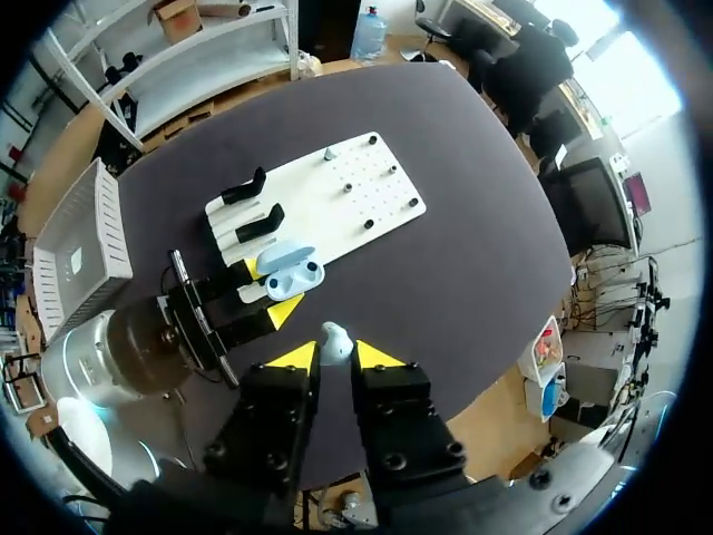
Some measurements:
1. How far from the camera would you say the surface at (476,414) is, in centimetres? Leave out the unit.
97.3
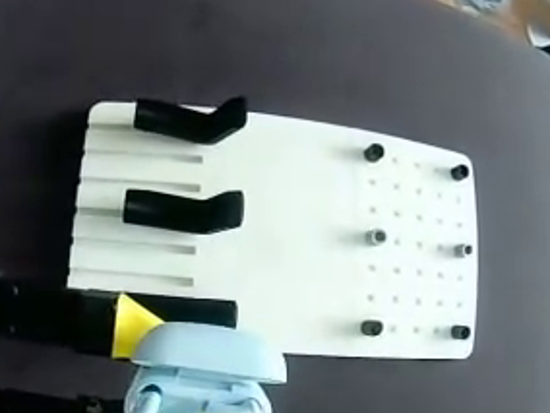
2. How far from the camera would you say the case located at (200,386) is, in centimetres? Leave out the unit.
11.4
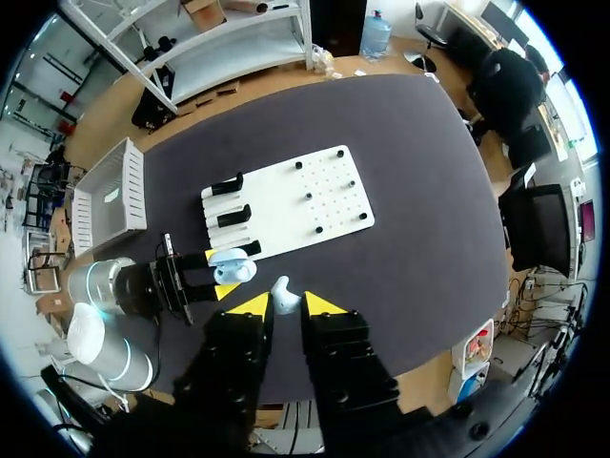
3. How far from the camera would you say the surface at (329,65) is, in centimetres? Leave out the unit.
114.3
